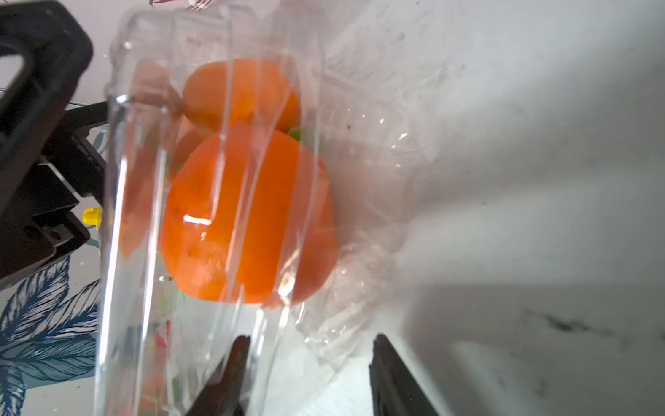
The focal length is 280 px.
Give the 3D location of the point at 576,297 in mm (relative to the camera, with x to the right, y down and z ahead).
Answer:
(54, 18, 70)

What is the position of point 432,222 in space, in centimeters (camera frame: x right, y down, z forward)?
(3.3, 0.4, 9.9)

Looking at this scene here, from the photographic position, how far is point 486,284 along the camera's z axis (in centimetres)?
8.5

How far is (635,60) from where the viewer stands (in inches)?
2.43

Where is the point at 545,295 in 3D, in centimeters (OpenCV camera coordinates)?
(5.1, 1.9, 7.4)

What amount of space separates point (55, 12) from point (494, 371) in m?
0.145

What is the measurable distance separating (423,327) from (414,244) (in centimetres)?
2.6

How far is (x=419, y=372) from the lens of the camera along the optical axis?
0.102 metres

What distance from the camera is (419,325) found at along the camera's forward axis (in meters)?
0.102

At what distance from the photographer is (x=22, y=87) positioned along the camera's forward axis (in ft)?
0.204

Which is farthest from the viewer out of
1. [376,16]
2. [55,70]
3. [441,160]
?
[376,16]

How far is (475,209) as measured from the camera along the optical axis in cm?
8.8

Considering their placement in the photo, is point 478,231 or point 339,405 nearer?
point 478,231

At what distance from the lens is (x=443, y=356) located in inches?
3.74

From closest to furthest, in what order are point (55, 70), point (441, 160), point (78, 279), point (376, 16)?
1. point (55, 70)
2. point (441, 160)
3. point (376, 16)
4. point (78, 279)

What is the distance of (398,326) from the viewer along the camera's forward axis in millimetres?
110

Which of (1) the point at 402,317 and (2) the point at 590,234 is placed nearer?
(2) the point at 590,234

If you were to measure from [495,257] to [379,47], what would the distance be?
90mm

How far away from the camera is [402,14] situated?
0.112 meters

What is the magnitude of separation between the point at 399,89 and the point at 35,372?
0.846 meters

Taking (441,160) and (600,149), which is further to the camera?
(441,160)

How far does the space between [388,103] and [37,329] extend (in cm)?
82.1

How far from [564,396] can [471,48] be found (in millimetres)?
88
